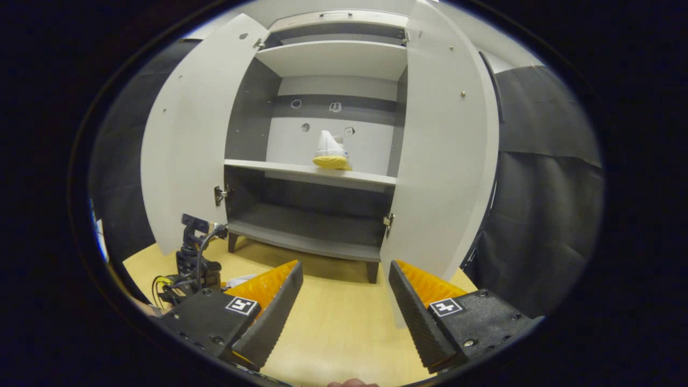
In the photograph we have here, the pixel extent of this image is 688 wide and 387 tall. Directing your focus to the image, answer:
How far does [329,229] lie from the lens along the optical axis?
1.619ft

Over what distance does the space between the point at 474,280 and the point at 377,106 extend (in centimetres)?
134.7

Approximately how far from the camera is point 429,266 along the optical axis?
0.524 ft

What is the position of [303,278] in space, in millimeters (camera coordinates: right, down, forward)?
(-114, 251, 418)

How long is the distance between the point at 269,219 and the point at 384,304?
43.3cm

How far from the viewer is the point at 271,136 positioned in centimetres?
63.3

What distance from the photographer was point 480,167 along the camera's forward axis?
0.104 meters

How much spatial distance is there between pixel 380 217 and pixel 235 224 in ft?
1.633

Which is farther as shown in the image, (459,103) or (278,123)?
(278,123)

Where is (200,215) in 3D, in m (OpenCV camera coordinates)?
(-0.369, 0.052, 0.320)

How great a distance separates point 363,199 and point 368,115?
35.9cm

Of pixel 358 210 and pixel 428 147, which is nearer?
pixel 428 147

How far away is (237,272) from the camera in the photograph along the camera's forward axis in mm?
370

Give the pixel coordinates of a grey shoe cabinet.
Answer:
(322, 177)

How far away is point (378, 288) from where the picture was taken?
1.329ft

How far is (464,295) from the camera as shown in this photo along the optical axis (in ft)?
0.210

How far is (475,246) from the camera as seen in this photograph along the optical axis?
3.019 feet

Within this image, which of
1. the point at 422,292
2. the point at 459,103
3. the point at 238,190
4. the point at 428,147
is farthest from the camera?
the point at 238,190
